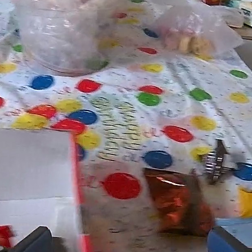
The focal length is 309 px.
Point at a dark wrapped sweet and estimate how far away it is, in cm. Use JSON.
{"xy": [218, 164], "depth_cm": 41.9}
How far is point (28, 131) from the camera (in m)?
0.298
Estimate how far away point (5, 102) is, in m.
0.499
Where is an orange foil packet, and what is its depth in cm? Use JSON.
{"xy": [177, 208], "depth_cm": 34.0}
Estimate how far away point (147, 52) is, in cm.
70.0
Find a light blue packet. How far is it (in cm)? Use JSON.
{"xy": [237, 225], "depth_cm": 35.5}
